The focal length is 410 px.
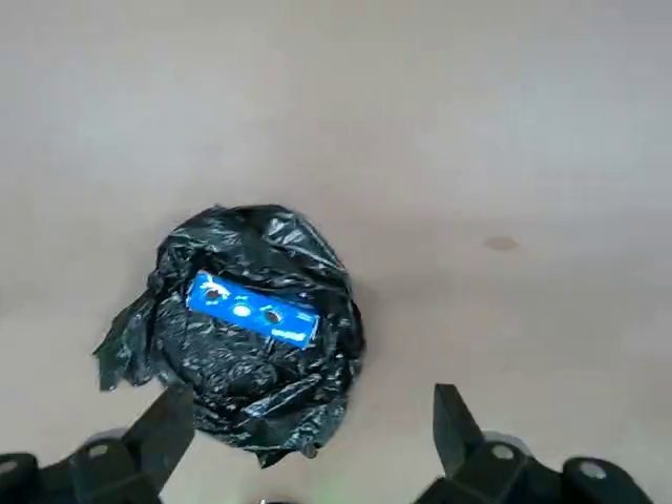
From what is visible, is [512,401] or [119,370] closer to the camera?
[119,370]

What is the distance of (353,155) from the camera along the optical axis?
0.593 meters

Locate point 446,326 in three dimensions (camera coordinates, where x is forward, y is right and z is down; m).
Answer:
(0.661, 0.177, 0.111)

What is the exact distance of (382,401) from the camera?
0.678 metres

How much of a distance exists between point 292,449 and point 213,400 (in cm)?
14.5

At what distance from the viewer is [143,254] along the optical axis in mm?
594

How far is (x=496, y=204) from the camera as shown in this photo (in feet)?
2.058

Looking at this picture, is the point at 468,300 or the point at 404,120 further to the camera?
the point at 468,300

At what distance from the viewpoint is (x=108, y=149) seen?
56.1cm

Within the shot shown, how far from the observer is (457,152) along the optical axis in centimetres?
60.6

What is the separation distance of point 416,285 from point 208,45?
1.491ft

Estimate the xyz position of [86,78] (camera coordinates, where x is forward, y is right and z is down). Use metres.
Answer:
(0.540, -0.336, -0.241)

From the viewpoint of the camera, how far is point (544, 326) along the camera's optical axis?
0.676m

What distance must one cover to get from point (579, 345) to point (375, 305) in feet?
1.195

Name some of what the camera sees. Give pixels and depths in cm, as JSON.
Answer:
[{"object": "black bag", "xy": [264, 373], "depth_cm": 63.9}, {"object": "blue snack", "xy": [252, 310], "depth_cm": 56.0}]

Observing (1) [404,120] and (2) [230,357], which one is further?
(2) [230,357]

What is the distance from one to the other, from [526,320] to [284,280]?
41.5cm

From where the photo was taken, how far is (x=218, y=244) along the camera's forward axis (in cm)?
49.9
